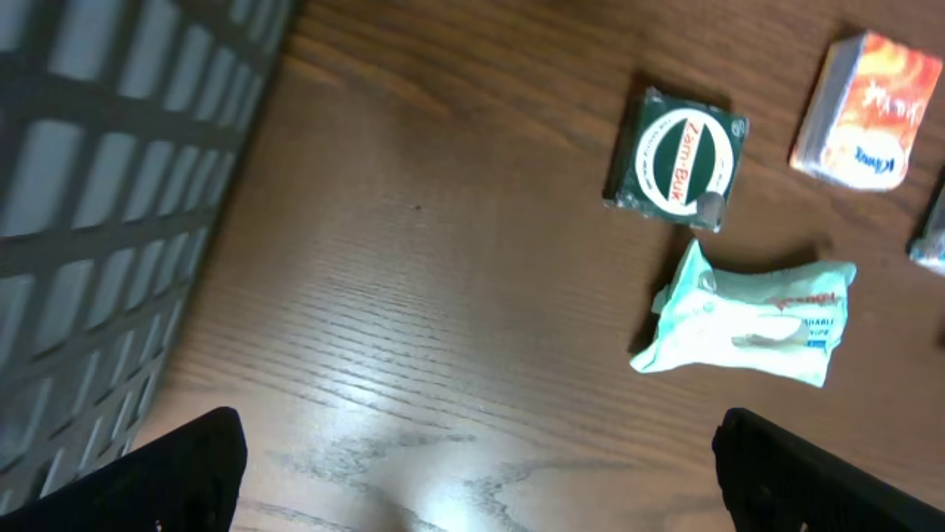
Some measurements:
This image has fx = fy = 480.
Prompt: Sideways move to line up with the green packet, please.
1: left 11 centimeters
2: right 11 centimeters
Response: 2

Prompt: how much further does the gripper need to advance to be level with the green packet
1: 7 centimeters
2: 19 centimeters
3: 11 centimeters
4: 4 centimeters
Response: 2

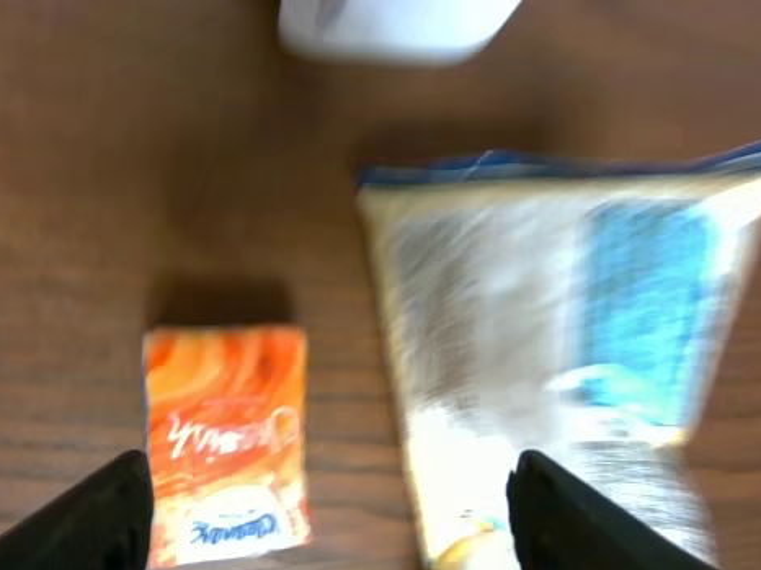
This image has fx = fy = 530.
Prompt: Sideways move to line up with the packet at (222,373), please.
1: left 3 centimeters
2: right 3 centimeters
Response: 1

Prompt: how much further does the gripper need to advance to be level with the packet at (222,373)
1: 6 centimeters
2: 4 centimeters
3: 1 centimeter
4: 2 centimeters
Response: 1

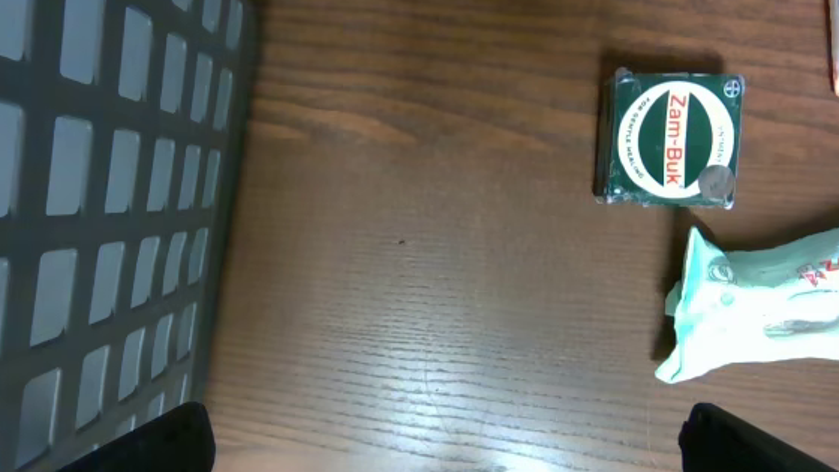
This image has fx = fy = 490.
Prompt: Sideways move to line up with the green Zam-Buk tin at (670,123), please.
1: right 11 centimeters
2: left 11 centimeters
Response: 1

Prompt: how much further does the gripper need to advance to be level with the wipes pack
1: 26 centimeters
2: 12 centimeters
Response: 2

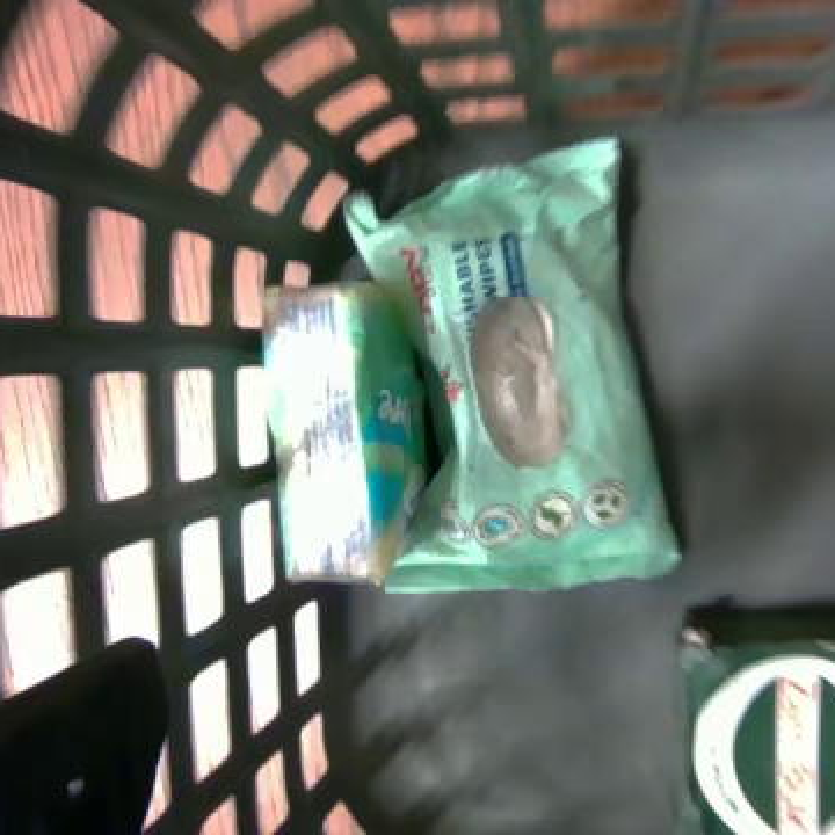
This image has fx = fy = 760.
Prompt: how much further does the gripper need to advance to be level with the green packet at (539,518)
1: 15 centimeters
2: 10 centimeters
Response: 2

